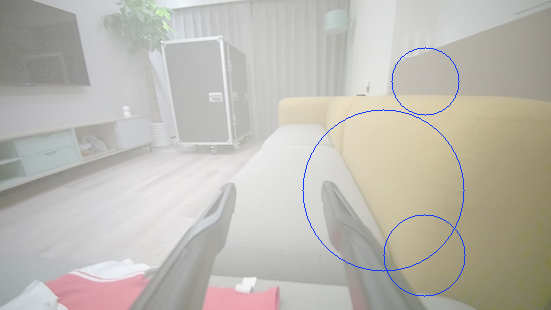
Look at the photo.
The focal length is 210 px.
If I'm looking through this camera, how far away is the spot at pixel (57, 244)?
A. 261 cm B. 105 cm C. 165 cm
B
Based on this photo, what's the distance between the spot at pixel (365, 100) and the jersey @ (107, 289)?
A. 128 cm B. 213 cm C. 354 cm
A
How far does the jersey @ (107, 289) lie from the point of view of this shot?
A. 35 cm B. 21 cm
A
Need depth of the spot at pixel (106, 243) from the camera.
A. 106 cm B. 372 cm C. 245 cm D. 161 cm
A
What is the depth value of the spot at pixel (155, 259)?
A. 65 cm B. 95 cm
B
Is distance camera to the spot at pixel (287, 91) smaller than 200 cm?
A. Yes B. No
B
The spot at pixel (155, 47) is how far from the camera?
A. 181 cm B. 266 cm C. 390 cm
B
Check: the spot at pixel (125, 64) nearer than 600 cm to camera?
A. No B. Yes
B
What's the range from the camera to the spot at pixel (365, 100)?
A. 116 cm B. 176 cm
A
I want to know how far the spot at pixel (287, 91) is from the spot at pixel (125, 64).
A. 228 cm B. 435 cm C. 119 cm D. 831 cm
A
